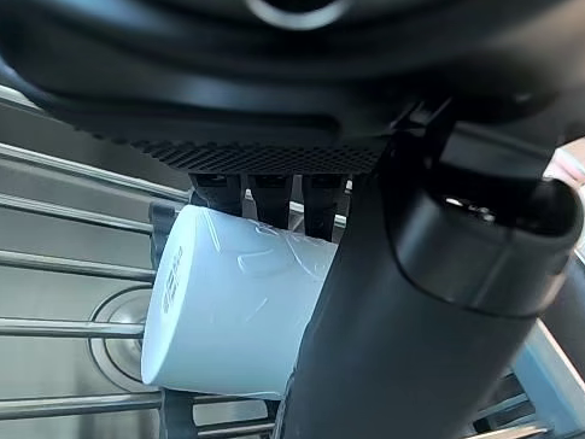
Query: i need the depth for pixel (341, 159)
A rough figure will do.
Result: 3 inches
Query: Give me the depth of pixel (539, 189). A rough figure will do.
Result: 3 inches
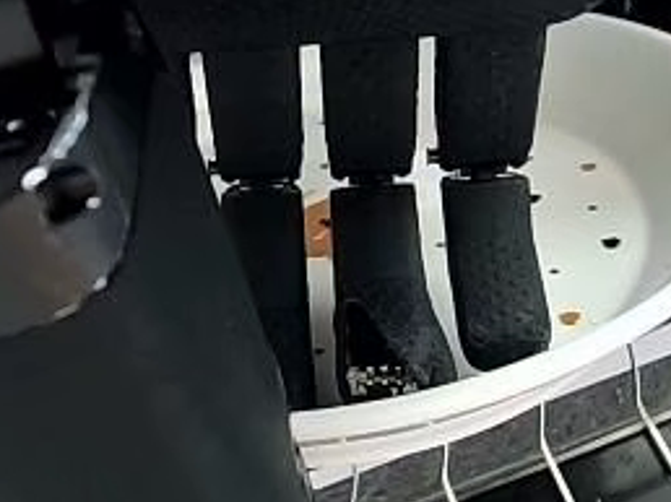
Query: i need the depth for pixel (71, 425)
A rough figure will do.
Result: 3 inches
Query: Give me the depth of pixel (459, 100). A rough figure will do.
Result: 6 inches
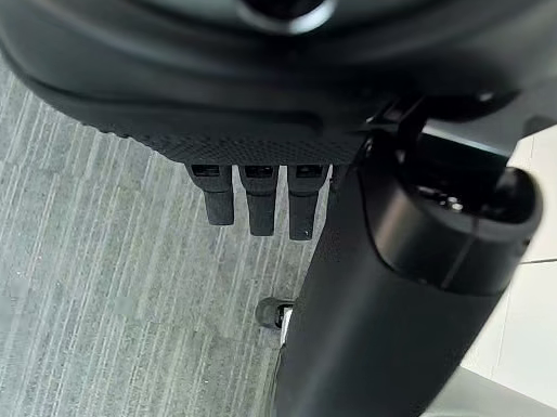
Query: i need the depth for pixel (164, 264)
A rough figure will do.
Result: 23 inches
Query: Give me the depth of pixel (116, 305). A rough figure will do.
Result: 23 inches
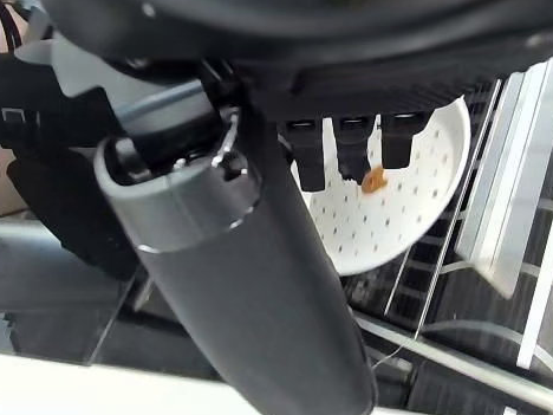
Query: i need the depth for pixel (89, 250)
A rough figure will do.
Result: 6 inches
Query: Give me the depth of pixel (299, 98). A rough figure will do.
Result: 3 inches
